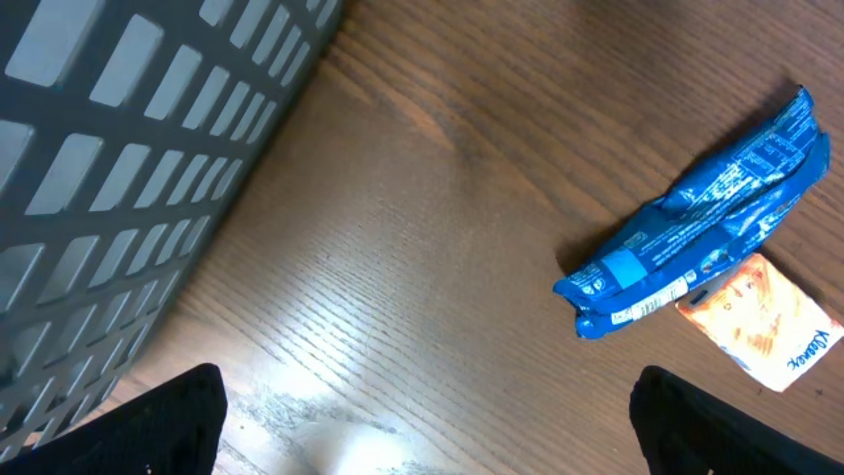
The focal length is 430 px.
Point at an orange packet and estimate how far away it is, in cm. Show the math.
Pixel: (752, 310)
Edge pixels: (729, 353), (791, 283)
Apparent size = √((791 − 729)² + (353 − 283)²) = 94 px
Real size ≈ 5.5 cm
Depth = focal length × real size ÷ apparent size = 430 × 5.5 ÷ 94 = 25.2 cm
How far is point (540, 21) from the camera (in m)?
0.273
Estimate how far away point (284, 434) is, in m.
0.296
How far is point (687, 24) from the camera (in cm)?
27.0
